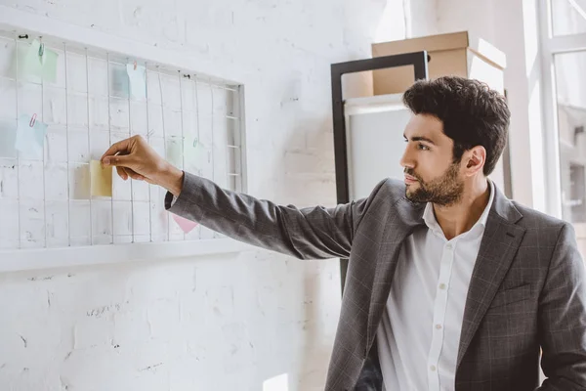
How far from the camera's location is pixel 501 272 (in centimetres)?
143

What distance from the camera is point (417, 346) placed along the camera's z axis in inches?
59.2

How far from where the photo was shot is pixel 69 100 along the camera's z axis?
129 cm

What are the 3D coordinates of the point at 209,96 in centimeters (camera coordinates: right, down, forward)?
(-20, -24, 164)

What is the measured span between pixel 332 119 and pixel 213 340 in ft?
2.84

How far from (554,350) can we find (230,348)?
0.76 metres

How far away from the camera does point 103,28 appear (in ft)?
4.49

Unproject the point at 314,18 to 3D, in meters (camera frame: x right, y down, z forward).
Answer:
(0.07, -0.56, 2.13)

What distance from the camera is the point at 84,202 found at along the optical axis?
1.31 metres

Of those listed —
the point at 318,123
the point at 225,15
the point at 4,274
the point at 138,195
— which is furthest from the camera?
the point at 318,123

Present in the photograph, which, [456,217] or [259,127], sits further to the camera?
[259,127]

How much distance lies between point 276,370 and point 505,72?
1.81 meters

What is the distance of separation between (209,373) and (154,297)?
27cm

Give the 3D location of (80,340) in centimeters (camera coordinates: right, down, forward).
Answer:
(-40, 28, 129)

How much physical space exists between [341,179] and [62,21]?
1.07 metres

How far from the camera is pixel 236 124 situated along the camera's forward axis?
5.64 ft

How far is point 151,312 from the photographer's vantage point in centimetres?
147

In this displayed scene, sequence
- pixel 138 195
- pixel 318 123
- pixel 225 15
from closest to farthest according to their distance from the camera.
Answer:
pixel 138 195 < pixel 225 15 < pixel 318 123

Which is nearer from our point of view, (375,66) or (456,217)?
(456,217)

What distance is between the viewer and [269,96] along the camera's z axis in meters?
1.90

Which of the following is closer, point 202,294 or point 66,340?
point 66,340

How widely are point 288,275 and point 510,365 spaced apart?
0.74 meters

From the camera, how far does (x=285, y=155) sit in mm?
1971
